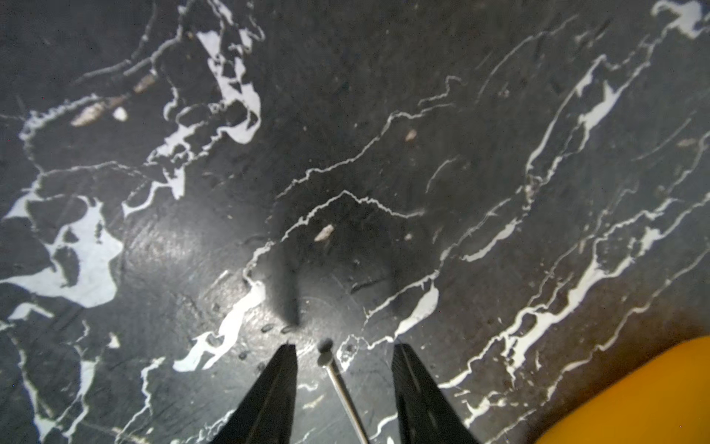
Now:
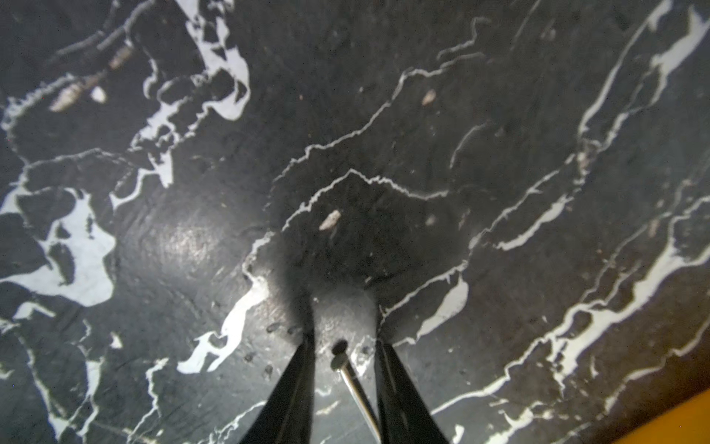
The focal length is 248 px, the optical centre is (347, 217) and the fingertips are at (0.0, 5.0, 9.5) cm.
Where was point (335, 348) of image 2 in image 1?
[322, 346]
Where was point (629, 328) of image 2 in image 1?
[565, 327]
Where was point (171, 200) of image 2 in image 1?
[181, 211]
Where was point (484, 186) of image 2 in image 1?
[453, 209]
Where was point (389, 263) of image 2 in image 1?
[373, 271]
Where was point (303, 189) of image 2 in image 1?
[302, 205]
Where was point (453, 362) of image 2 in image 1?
[424, 358]
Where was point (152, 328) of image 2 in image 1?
[151, 328]
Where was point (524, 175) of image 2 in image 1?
[484, 201]
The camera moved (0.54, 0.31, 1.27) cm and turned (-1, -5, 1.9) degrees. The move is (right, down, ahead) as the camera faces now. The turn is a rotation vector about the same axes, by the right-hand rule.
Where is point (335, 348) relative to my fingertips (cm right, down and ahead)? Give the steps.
In image 1: (322, 346)
Lens distortion: small
Without the rotation = (322, 346) rotated by (1, 5, -1.9) degrees = (348, 340)
Shift in x = 348 - 335 = 13 px
Pixels from centre = 348 - 347 = 1 px
Depth = (focal length * move right - pixels from centre * move ahead) / shift = (248 * 0.54 - 1 * 1.27) / 13 = (133.92 - 1.27) / 13 = 132.65 / 13 = 10.2 cm
Right of the camera ≈ -0.5 cm
Down from the camera ≈ 5.0 cm
Offset = (right, down, depth) - fingertips = (-0.5, 5.0, 10.2) - (0.0, 5.0, 9.5) = (-0.5, 0.0, 0.7) cm
Between the fingers? maybe
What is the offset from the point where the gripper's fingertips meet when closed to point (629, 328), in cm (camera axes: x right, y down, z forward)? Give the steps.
In image 1: (565, 327)
Lens distortion: small
Without the rotation = (565, 327) rotated by (1, 5, -1.9) degrees = (609, 323)
Shift in x = 609 - 629 = -20 px
Pixels from centre = 609 - 347 = 262 px
Depth = (focal length * move right - pixels from centre * move ahead) / shift = (248 * 0.54 - 262 * 1.27) / (-20) = (133.92 - 332.74) / (-20) = -198.82 / (-20) = 9.9 cm
Right of the camera ≈ 11.3 cm
Down from the camera ≈ 4.2 cm
Offset = (right, down, depth) - fingertips = (11.3, 4.2, 9.9) - (0.0, 5.0, 9.5) = (11.3, -0.8, 0.4) cm
Between the fingers? no
